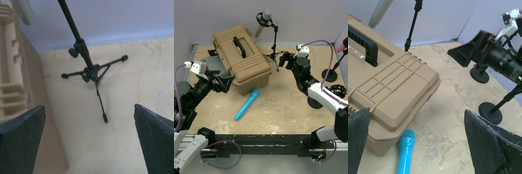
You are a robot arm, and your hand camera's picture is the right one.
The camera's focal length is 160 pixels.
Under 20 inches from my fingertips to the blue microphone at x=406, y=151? yep
